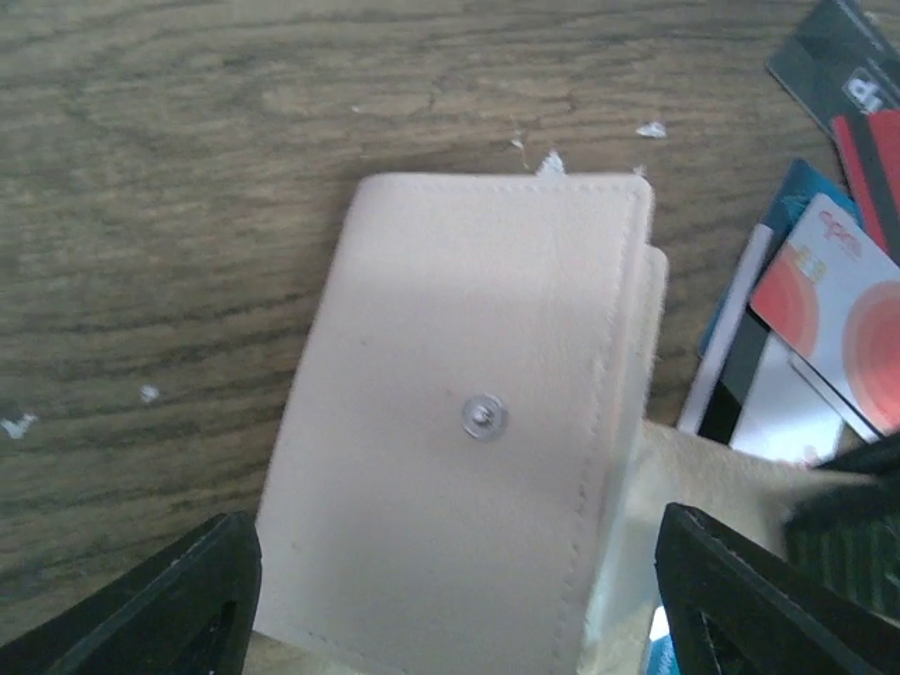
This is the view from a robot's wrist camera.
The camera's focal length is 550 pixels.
> Scanning the photo from its right edge to its left, does the centre come before or after the blue card located at 802,183?
After
> If the image is covered over from the bottom upward, is the blue card located at 802,183 hidden before the white red-dotted card located at 826,294?
No
